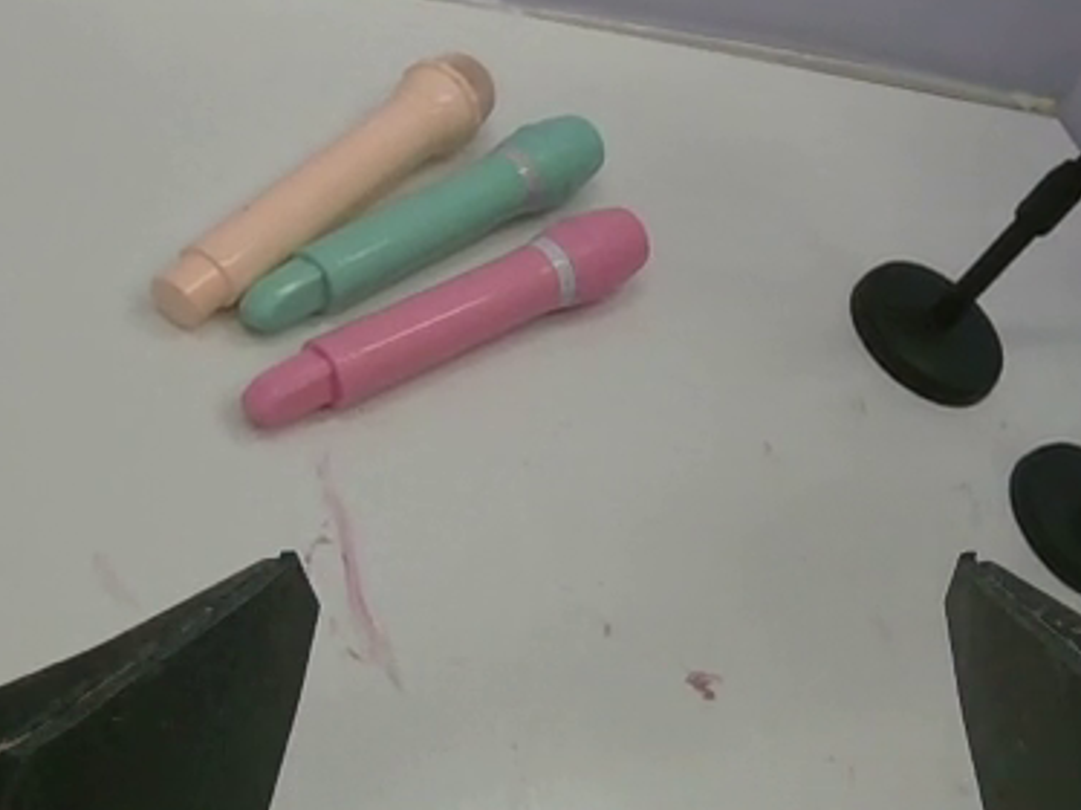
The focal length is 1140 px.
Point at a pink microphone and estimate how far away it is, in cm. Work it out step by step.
Pixel: (588, 256)
Edges: (430, 289), (461, 355)
Size in pixels = sqrt((461 - 430)^2 + (355 - 289)^2) = 73 px
Physical size ≈ 3.4 cm
Depth = focal length * physical size / size in pixels = 1140 * 3.4 / 73 = 53.1 cm
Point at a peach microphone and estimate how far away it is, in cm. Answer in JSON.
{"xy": [440, 99], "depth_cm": 59.2}
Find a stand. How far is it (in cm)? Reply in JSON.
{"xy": [920, 322], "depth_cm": 71.8}
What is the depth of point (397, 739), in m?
0.435
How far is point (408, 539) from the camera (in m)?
0.486
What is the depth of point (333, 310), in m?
0.531
